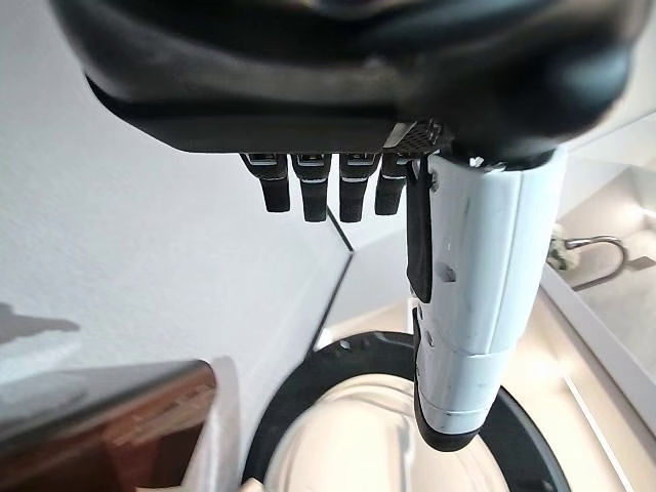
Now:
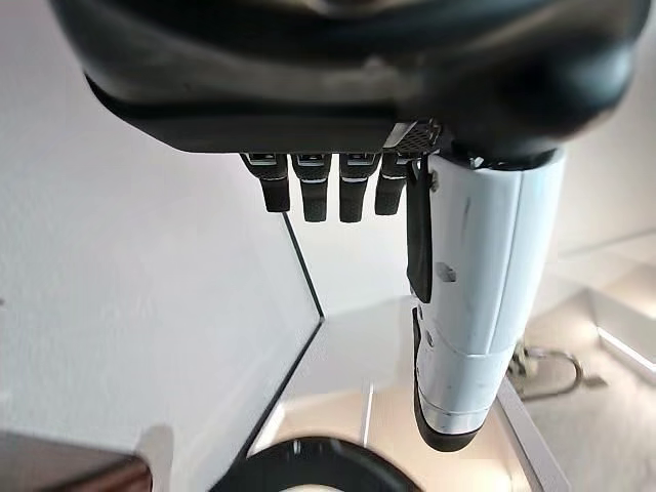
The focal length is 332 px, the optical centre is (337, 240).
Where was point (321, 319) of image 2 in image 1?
[351, 252]
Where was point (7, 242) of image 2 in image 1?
[35, 209]
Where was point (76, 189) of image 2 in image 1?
[84, 150]
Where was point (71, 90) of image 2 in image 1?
[50, 49]
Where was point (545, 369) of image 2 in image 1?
[588, 258]
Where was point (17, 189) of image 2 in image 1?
[29, 157]
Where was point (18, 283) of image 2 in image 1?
[57, 246]
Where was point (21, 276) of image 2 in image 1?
[57, 239]
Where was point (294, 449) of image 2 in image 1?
[343, 346]
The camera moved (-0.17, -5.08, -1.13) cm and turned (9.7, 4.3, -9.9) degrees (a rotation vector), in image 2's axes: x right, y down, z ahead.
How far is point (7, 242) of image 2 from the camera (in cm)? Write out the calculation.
Match in image 1: (35, 209)
Lens distortion: small
Without the rotation = (35, 209) rotated by (-9.7, -4.3, 9.9) degrees = (-3, 208)
Shift in y = 208 - 242 = -34 px
Pixels from centre = 208 - 240 = -32 px
Depth = (focal length · move down - pixels from centre · move ahead) / shift = (332 · (-5.08) - (-32) · (-1.13)) / (-34) = (-1686.56 - 36.16) / (-34) = -1722.72 / (-34) = 50.7 cm
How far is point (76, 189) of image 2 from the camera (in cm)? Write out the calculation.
Match in image 1: (84, 150)
Lens distortion: small
Without the rotation = (84, 150) rotated by (-9.7, -4.3, 9.9) degrees = (70, 160)
Shift in y = 160 - 189 = -29 px
Pixels from centre = 160 - 240 = -80 px
Depth = (focal length · move down - pixels from centre · move ahead) / shift = (332 · (-5.08) - (-80) · (-1.13)) / (-29) = (-1686.56 - 90.4) / (-29) = -1776.96 / (-29) = 61.3 cm
